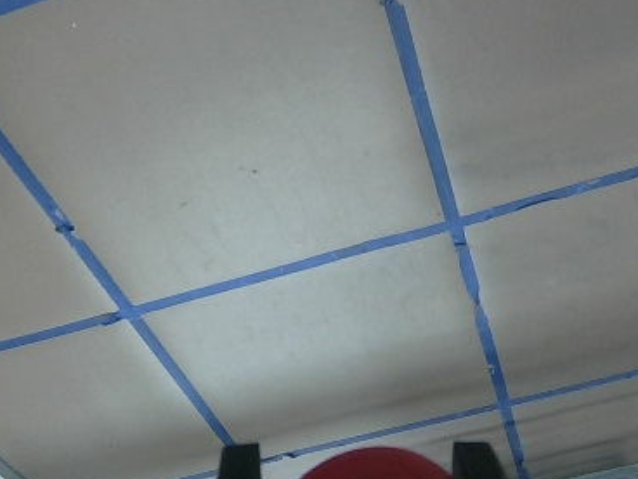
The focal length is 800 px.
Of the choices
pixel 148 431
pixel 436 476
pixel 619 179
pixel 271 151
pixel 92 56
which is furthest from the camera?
pixel 148 431

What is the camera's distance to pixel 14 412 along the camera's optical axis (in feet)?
2.156

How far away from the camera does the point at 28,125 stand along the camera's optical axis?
45.8 cm

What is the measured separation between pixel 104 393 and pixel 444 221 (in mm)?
309

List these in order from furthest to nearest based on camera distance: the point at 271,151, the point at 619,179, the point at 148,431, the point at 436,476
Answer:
1. the point at 148,431
2. the point at 619,179
3. the point at 271,151
4. the point at 436,476

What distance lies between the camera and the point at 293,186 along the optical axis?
20.11 inches

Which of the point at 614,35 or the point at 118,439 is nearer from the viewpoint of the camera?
the point at 614,35

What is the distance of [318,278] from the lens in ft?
1.888

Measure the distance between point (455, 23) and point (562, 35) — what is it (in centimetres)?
6.3

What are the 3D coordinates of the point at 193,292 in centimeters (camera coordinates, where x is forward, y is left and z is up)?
(57.4, 9.0, -3.8)

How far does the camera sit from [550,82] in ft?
1.548

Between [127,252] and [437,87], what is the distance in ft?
0.762

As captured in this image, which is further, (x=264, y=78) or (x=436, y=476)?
(x=264, y=78)

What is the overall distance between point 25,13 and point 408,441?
1.674 ft

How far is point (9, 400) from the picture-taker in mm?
645

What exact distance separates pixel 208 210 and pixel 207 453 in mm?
300

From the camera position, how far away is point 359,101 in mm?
469

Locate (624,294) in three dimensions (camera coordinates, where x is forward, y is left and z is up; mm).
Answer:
(621, -232, -41)

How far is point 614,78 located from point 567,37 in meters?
0.046

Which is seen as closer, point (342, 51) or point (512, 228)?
point (342, 51)

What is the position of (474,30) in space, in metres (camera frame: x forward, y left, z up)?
(0.441, -0.085, 0.115)

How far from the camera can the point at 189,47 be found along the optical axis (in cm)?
43.2

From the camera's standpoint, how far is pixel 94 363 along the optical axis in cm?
62.2
